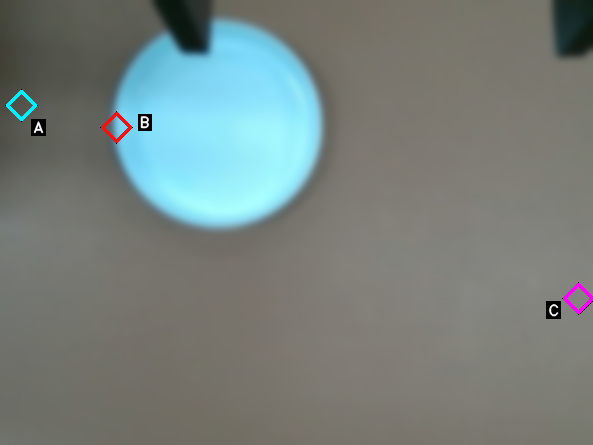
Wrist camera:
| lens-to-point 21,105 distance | 561 millimetres |
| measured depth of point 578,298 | 551 millimetres |
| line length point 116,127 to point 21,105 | 94 millimetres |
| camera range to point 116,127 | 544 millimetres |
